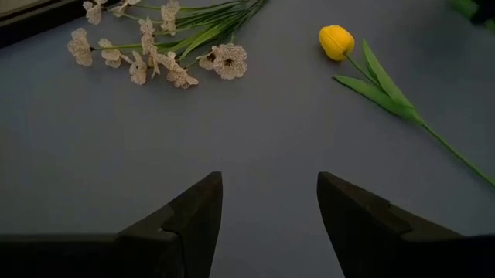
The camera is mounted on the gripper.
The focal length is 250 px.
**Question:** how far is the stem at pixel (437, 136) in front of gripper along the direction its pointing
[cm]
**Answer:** 16.0

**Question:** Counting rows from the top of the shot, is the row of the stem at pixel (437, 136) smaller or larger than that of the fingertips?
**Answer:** smaller

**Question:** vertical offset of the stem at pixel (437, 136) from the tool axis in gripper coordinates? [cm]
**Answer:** 3.1 down

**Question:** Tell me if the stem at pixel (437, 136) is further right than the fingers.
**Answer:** yep

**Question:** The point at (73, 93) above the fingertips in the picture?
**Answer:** yep

